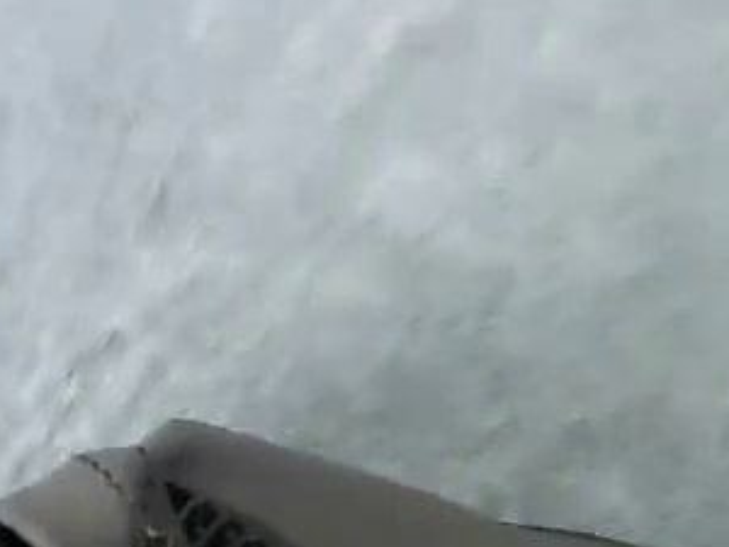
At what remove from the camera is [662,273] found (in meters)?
0.29

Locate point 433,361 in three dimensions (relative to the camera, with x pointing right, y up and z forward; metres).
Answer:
(0.017, -0.022, 0.284)

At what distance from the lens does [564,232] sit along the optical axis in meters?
0.28

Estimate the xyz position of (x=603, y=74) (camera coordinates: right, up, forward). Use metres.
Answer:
(0.056, 0.047, 0.281)

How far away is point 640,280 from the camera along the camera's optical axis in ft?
0.94

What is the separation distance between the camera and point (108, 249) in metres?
0.26

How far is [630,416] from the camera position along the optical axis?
0.29 meters

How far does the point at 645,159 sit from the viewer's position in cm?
28.5

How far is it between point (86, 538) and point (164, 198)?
0.518ft

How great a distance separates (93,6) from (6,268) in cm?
6.5

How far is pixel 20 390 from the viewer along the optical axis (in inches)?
10.18

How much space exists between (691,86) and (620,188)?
29mm

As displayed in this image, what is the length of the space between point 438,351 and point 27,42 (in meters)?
0.13

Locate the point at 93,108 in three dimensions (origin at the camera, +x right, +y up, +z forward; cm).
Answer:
(-6.4, 3.9, 25.7)

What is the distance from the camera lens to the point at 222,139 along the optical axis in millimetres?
265

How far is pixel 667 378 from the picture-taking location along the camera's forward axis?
29.3 cm

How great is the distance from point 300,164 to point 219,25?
0.125 feet

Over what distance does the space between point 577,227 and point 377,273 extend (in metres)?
0.05
